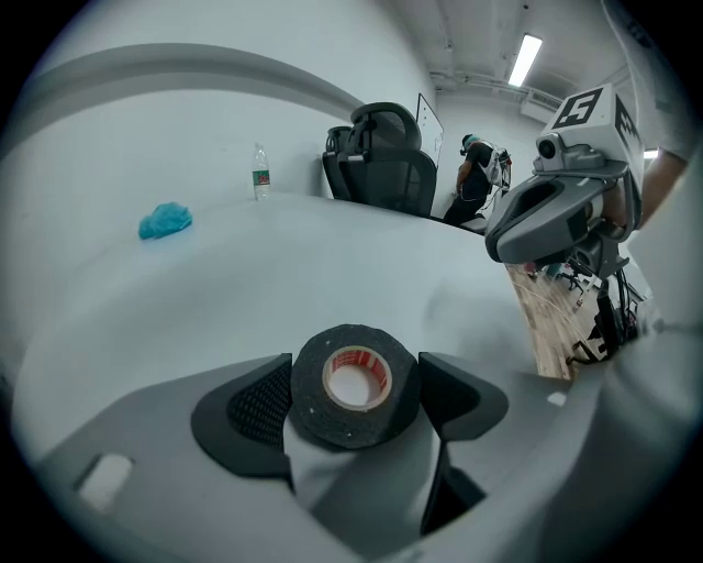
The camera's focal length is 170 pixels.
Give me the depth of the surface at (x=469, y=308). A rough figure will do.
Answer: About 16 centimetres.
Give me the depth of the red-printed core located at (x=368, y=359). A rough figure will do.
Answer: About 10 centimetres.
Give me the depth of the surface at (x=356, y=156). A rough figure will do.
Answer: About 47 centimetres.
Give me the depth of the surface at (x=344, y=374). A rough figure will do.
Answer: About 10 centimetres.
